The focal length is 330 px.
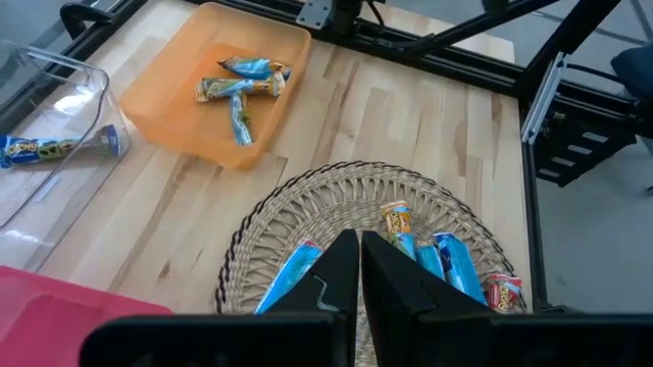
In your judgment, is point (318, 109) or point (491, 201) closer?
point (491, 201)

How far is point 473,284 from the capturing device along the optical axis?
1.277 ft

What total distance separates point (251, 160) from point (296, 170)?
64 mm

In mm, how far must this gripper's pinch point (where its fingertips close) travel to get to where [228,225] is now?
333

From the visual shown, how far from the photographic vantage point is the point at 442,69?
0.607 meters

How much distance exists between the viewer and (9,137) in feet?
1.323

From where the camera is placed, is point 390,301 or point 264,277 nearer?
point 390,301

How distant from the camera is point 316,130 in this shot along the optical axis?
1.664 ft

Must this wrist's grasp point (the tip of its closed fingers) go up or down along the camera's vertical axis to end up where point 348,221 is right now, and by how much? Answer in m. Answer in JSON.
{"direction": "down", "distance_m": 0.027}

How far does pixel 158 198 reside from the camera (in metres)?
0.418

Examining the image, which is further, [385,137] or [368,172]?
[385,137]

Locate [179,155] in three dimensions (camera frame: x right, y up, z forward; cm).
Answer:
(-20.6, 4.3, 45.2)

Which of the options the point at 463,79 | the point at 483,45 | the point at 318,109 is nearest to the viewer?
the point at 318,109

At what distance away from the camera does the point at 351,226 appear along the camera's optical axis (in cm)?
43.2

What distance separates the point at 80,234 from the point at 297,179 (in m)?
0.266

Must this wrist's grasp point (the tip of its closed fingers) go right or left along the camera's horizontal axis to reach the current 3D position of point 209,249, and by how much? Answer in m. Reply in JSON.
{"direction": "left", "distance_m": 0.153}

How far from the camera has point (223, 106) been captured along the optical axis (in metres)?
0.503

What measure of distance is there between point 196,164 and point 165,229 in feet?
0.322

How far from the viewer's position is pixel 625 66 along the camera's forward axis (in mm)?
1477

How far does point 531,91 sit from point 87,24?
2.528 feet

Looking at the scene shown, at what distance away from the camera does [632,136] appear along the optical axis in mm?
608

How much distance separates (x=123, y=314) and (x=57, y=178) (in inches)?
7.96

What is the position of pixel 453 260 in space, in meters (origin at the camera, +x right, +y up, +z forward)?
(0.152, -0.090, 0.402)

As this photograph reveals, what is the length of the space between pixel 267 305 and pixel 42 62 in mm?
478

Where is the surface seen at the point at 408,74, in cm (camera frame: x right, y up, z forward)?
(14.5, 20.5, 60.4)

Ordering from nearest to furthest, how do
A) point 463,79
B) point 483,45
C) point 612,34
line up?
point 463,79 → point 483,45 → point 612,34

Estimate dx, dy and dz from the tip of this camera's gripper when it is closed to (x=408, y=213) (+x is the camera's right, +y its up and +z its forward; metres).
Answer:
(0.093, -0.016, 0.319)
